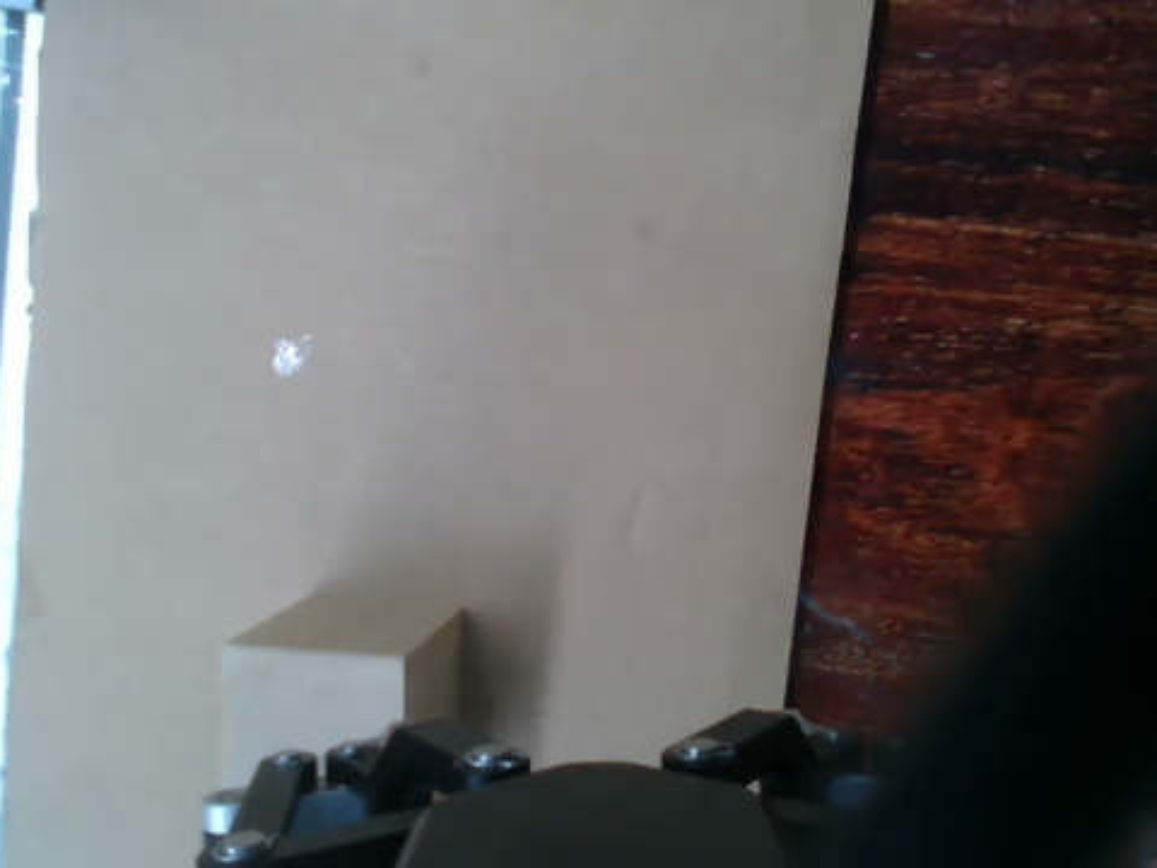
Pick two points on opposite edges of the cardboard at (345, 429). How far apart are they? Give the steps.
Real size ≈ 28.9 cm
Edges: (26, 415), (813, 451)
Size in the image = √((813 - 26)² + (451 - 415)²) = 788 px
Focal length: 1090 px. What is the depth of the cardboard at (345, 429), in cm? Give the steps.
Distance = focal length · real size / size in the image = 1090 · 28.9 / 788 = 40.0 cm
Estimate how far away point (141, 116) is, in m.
0.39
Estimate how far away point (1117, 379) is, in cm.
35.3
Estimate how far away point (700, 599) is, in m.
0.37
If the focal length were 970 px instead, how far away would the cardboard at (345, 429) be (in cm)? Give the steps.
Distance = focal length · real size / size in the image = 970 · 28.9 / 788 = 35.6 cm
